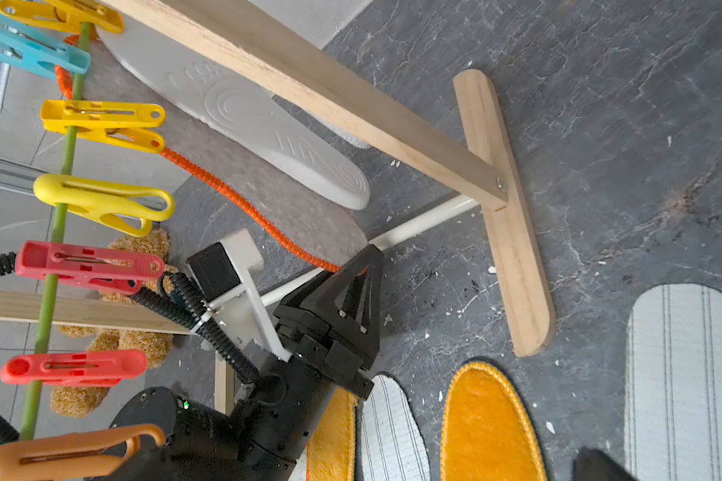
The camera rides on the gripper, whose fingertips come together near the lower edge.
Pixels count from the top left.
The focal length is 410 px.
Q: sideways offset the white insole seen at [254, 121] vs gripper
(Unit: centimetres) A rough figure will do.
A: 9 centimetres to the left, roughly.
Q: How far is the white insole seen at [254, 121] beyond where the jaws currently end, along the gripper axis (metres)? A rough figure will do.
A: Approx. 0.23 metres.
